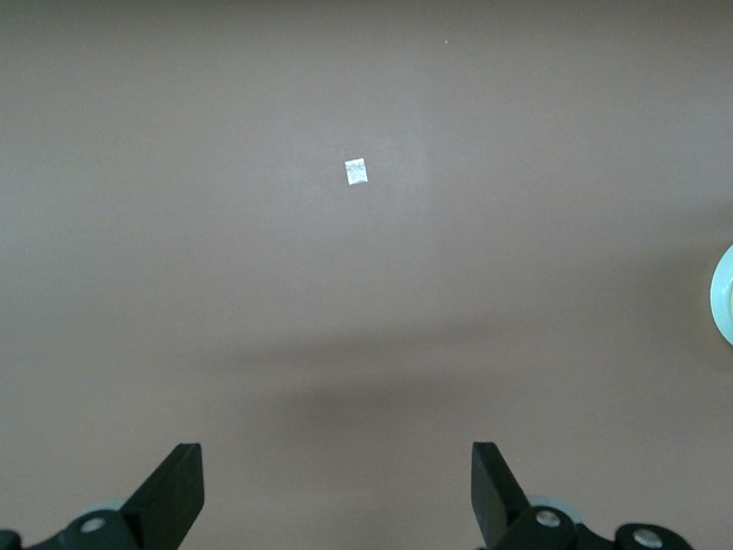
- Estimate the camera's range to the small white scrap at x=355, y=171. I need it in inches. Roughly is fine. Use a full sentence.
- Seen from the camera, the small white scrap at x=355, y=171 lies at a depth of 23 inches.
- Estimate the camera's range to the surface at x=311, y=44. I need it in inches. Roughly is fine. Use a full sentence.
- Seen from the camera, the surface at x=311, y=44 lies at a depth of 22 inches.
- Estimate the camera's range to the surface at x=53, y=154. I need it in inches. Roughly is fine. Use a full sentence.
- Seen from the camera, the surface at x=53, y=154 lies at a depth of 22 inches.
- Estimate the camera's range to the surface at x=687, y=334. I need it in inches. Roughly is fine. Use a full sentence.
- Seen from the camera, the surface at x=687, y=334 lies at a depth of 24 inches.
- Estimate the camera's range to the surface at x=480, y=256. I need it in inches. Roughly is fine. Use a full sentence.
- Seen from the camera, the surface at x=480, y=256 lies at a depth of 23 inches.
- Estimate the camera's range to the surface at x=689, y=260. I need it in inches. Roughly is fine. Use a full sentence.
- Seen from the camera, the surface at x=689, y=260 lies at a depth of 23 inches.
